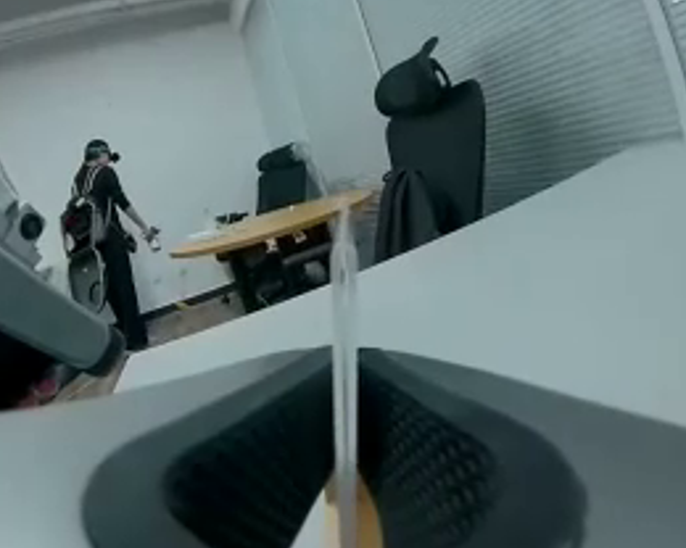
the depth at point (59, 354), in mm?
176 millimeters
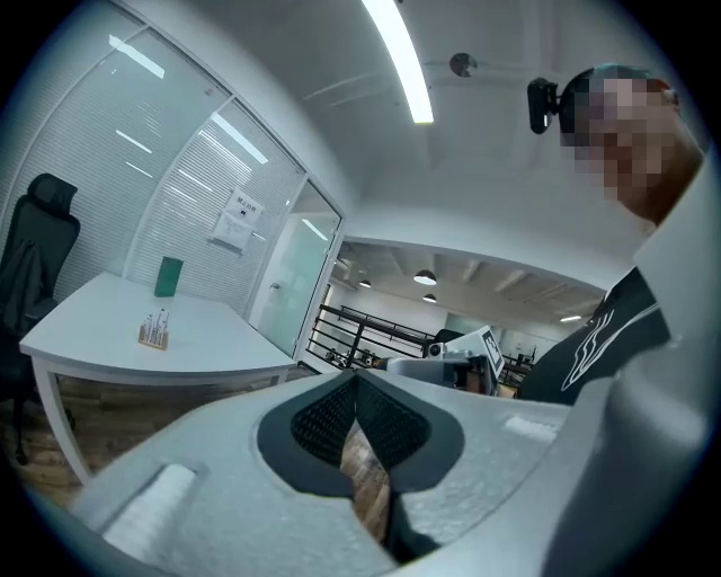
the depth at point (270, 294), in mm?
1842 millimeters
